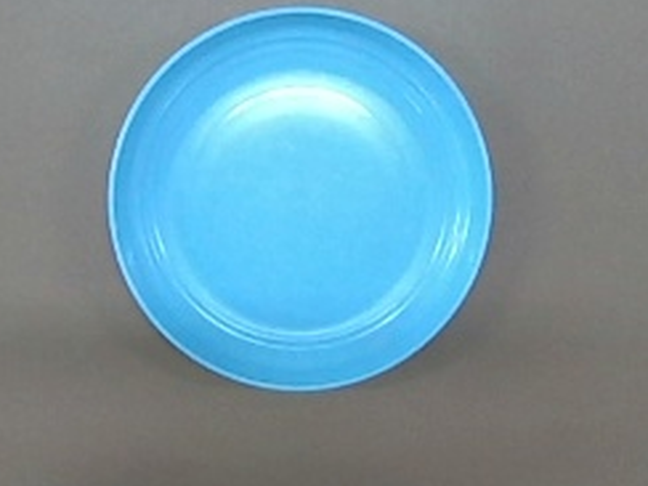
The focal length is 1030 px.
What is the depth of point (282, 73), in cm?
53.0
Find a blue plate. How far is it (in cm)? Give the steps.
Pixel: (298, 187)
Edge pixels: (300, 9), (300, 389)
Apparent size = 389 - 9 = 380 px
True size ≈ 19.5 cm
Depth = focal length * true size / apparent size = 1030 * 19.5 / 380 = 52.9 cm
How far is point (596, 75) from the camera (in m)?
0.54
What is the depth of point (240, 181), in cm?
54.2
